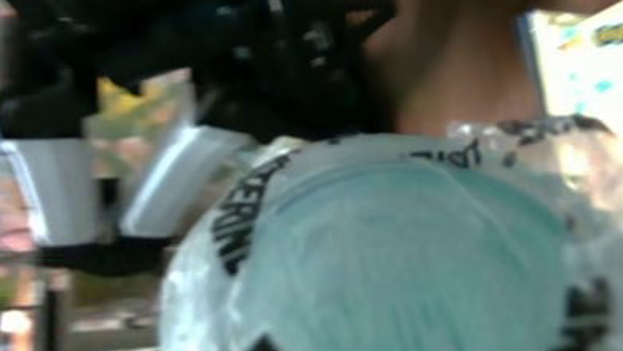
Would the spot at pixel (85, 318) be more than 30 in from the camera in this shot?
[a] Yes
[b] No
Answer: a
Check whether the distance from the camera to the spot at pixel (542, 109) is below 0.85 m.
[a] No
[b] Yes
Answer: b
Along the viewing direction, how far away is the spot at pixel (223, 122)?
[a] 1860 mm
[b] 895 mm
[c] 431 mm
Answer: c
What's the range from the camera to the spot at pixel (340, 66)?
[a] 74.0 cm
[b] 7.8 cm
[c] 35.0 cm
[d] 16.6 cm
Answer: c
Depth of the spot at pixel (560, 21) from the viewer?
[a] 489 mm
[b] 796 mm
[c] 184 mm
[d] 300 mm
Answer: d
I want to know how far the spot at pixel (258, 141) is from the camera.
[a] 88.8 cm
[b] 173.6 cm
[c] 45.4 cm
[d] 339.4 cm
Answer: c
